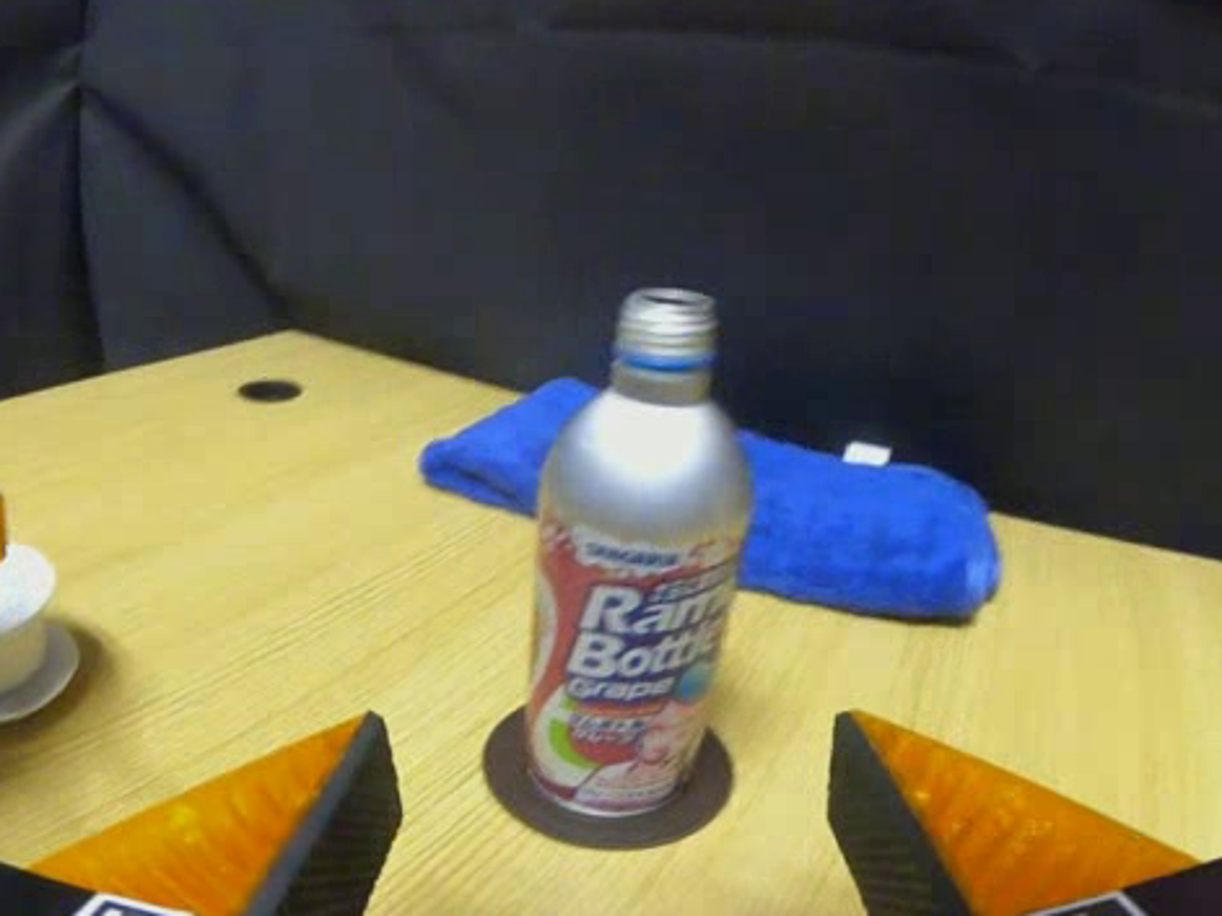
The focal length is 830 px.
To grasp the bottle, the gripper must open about 50 mm.
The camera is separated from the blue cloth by 395 mm.
